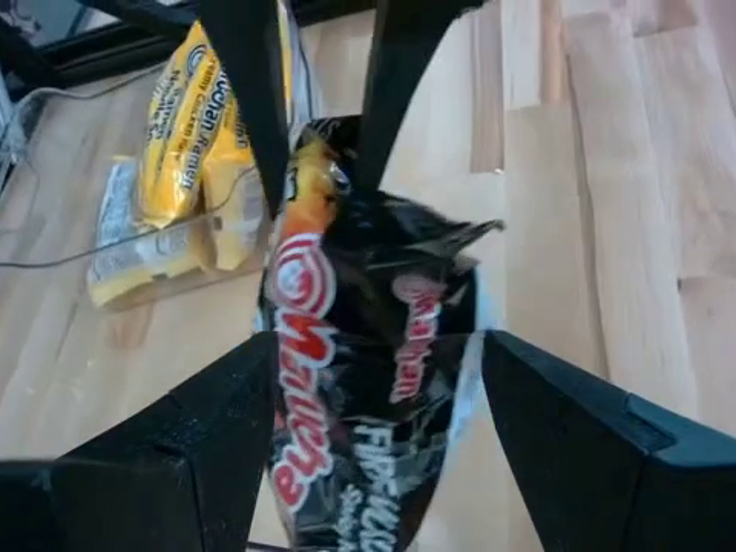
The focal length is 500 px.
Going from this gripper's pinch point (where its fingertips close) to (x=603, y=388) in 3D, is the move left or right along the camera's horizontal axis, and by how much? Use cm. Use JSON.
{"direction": "right", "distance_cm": 3.1}

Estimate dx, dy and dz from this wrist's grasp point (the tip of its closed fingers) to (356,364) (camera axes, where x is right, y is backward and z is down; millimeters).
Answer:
(-8, -6, 2)

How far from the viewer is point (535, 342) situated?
28.7cm

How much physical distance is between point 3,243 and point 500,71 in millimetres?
505

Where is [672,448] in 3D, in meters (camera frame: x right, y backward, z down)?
(0.037, -0.063, 0.021)

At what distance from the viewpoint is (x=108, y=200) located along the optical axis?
423 millimetres

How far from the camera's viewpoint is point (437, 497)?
0.877 ft

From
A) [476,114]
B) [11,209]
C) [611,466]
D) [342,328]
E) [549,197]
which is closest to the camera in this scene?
[611,466]

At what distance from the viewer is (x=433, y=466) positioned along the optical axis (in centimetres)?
12.9

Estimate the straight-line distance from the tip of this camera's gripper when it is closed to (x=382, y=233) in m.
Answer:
0.028

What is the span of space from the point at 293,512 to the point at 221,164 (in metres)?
0.211

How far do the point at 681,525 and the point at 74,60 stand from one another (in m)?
0.734

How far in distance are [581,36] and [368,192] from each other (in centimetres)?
33.3

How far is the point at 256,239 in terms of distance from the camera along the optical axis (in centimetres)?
38.2

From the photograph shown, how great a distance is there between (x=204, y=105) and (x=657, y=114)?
283 millimetres

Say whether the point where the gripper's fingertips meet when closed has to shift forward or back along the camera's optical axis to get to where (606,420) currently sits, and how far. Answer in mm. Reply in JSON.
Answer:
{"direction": "back", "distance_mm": 40}

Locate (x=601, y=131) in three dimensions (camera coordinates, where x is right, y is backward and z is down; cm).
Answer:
(15.1, -33.5, -9.4)

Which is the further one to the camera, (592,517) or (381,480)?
(381,480)

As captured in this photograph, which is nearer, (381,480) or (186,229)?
(381,480)

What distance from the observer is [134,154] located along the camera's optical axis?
496 millimetres

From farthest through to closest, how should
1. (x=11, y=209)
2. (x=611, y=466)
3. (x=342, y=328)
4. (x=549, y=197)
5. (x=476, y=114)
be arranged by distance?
(x=11, y=209), (x=476, y=114), (x=549, y=197), (x=342, y=328), (x=611, y=466)

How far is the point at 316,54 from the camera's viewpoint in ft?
1.537

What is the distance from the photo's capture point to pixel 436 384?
11.8 cm

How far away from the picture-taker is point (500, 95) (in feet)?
1.232

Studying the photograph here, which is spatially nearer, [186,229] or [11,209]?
[186,229]

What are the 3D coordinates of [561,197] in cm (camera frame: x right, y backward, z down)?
(12.1, -32.3, -4.9)

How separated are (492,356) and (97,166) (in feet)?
1.712
